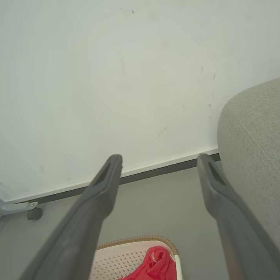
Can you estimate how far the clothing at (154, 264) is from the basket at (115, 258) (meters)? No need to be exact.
~0.12 m
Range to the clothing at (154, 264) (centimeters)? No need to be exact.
~43 cm
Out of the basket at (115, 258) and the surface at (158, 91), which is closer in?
the basket at (115, 258)
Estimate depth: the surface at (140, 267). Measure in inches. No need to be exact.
~18 in
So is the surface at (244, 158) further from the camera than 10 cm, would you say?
yes
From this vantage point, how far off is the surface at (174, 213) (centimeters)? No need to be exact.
~63 cm
